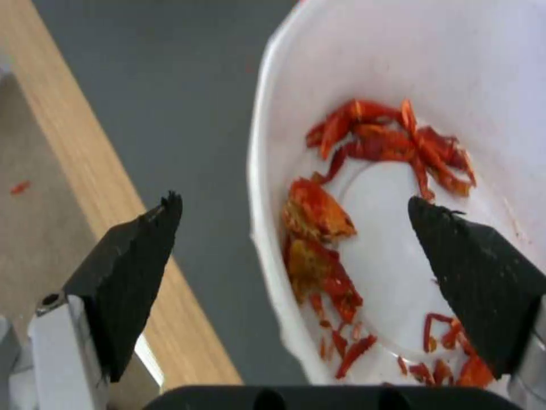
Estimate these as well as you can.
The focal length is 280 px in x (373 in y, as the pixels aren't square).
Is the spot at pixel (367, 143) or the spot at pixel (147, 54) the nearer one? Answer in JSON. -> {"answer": "spot at pixel (367, 143)"}
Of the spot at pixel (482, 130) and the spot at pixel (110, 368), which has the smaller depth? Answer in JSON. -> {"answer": "spot at pixel (110, 368)"}
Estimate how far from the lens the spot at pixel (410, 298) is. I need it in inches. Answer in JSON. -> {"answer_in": 7.8}
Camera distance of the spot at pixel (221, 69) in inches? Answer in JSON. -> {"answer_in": 11.1}
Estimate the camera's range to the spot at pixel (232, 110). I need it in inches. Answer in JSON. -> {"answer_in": 10.5}
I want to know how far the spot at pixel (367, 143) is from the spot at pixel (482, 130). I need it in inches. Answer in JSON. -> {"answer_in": 3.4}
